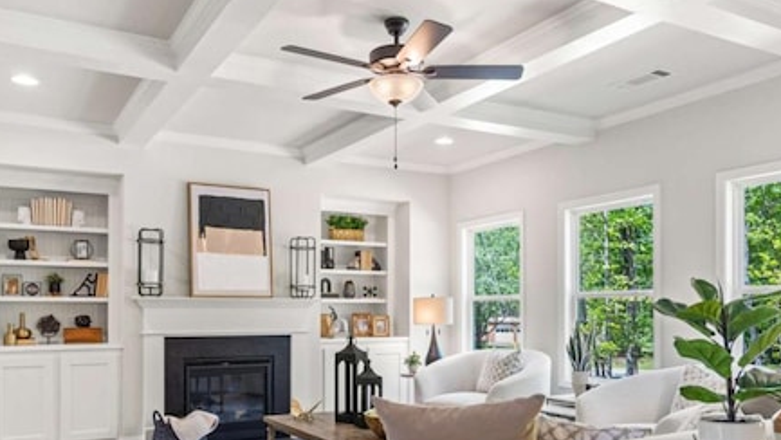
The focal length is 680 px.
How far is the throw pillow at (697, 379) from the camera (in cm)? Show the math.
Edge pixels: (676, 392), (722, 392)
Physical span ≈ 25.6 cm
Span in pixels = 722 - 676 = 46 px
Depth = focal length * physical span / span in pixels = 680 * 25.6 / 46 = 378.4 cm
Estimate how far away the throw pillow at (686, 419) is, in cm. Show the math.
Edge pixels: (655, 427), (718, 408)
Physical span ≈ 25.1 cm
Span in pixels = sqrt((718 - 655)^2 + (427 - 408)^2) = 66 px
Depth = focal length * physical span / span in pixels = 680 * 25.1 / 66 = 258.6 cm
